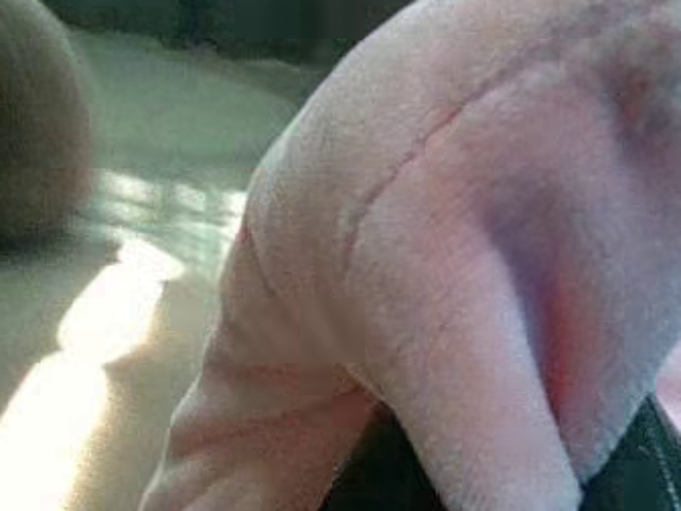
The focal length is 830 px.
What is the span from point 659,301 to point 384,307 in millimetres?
20

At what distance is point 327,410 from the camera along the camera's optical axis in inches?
4.44

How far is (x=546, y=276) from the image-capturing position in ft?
0.20

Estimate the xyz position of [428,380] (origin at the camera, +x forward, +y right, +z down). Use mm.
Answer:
(60, 6, 9)

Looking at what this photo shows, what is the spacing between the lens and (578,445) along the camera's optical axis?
0.06 metres

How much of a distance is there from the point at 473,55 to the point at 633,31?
12 millimetres

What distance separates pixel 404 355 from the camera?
0.200 feet

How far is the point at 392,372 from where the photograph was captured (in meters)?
0.06

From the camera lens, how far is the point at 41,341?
1.854ft

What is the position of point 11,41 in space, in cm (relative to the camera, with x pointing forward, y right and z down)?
(68.6, -25.5, -16.7)

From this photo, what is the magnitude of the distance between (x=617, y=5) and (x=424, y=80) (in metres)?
0.01

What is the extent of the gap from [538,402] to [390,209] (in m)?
0.02

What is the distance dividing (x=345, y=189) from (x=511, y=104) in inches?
0.57

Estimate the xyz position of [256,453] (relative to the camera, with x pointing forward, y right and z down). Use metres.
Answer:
(0.121, -0.012, 0.028)

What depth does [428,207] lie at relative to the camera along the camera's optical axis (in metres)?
0.06

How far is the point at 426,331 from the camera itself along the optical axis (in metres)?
0.06

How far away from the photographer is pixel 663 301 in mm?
59
